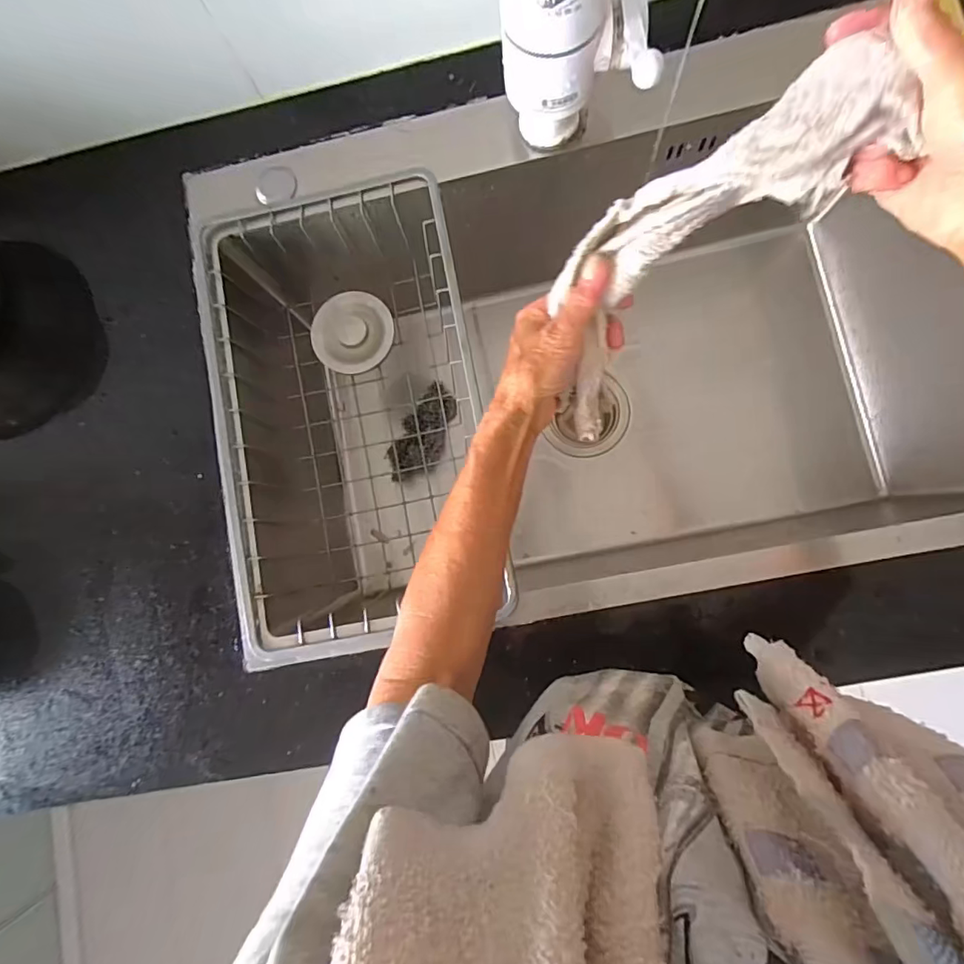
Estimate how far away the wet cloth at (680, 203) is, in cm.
31.9
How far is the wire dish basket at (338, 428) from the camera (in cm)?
49.0
